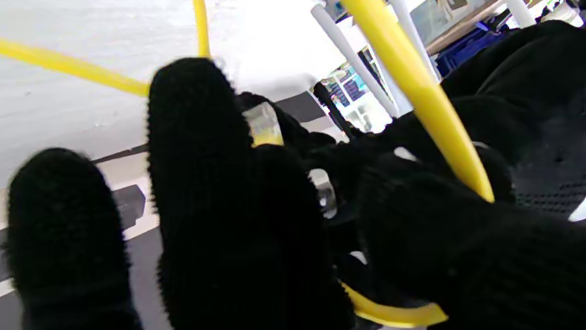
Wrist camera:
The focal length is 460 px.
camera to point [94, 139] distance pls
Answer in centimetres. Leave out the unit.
49.9
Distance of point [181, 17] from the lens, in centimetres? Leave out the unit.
35.2
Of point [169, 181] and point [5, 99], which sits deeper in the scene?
point [5, 99]
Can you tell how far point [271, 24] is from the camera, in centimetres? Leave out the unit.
48.9
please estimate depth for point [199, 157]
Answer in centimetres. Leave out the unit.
8.6
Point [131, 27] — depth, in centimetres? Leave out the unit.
32.3
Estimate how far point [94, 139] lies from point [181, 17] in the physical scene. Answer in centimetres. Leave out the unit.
20.7
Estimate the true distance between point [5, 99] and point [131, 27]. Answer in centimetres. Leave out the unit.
9.1
